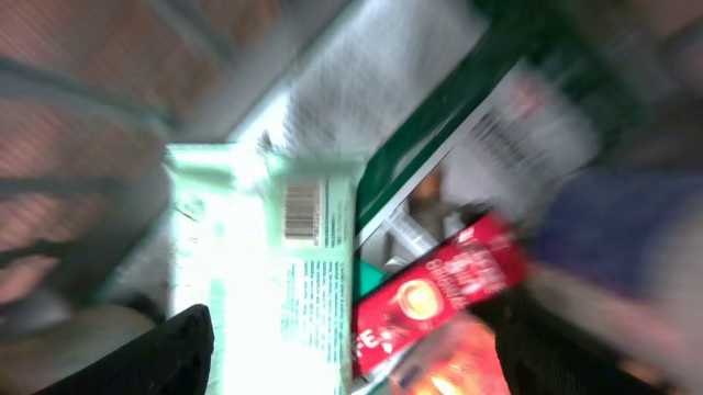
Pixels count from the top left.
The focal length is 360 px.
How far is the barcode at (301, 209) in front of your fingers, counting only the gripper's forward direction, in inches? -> Around 2.8 in
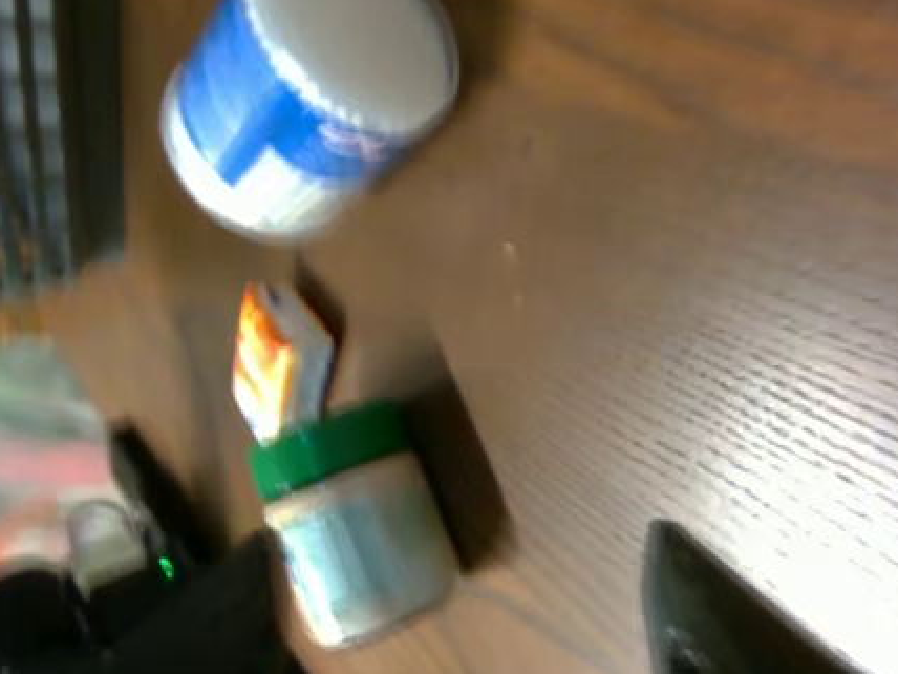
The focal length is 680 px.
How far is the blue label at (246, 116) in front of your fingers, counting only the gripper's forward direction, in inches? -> Around 6.2 in
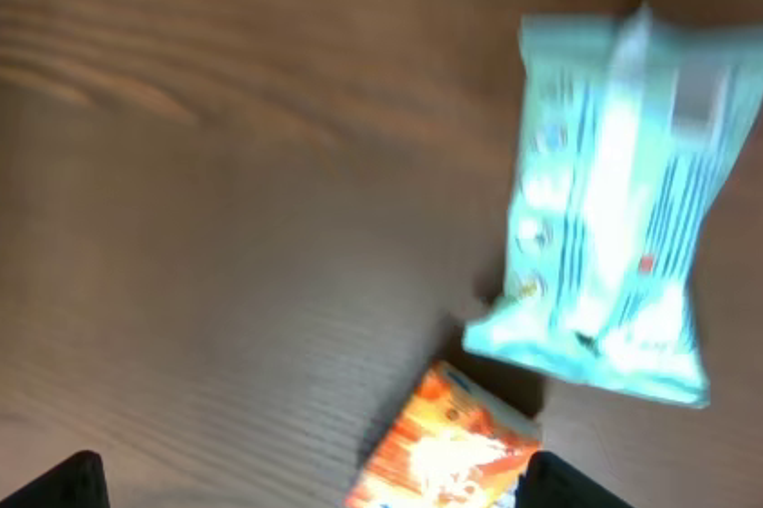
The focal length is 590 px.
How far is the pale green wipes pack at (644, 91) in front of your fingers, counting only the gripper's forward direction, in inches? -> Around 5.5 in
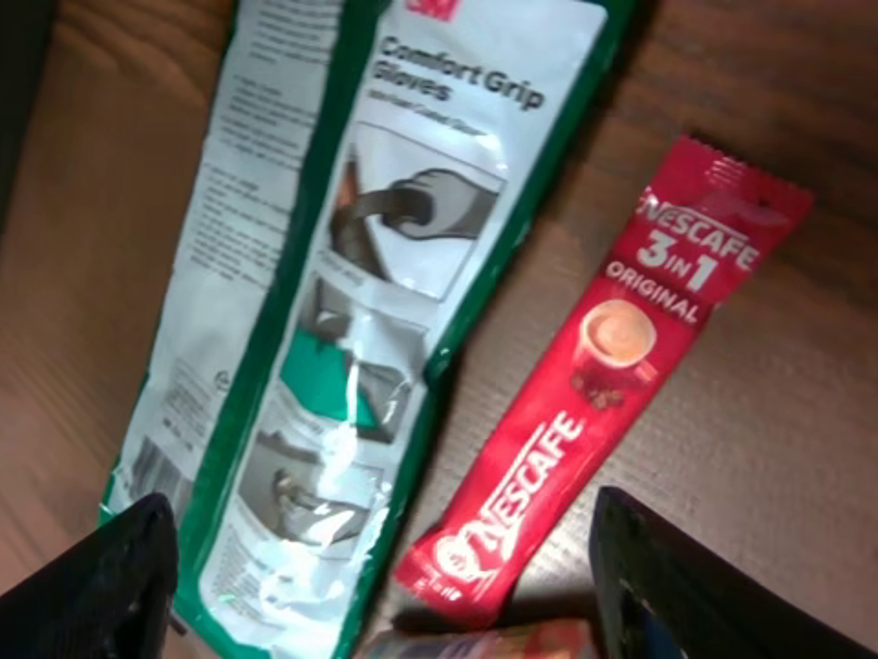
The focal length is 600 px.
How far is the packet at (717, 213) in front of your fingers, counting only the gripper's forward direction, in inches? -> Around 2.8 in
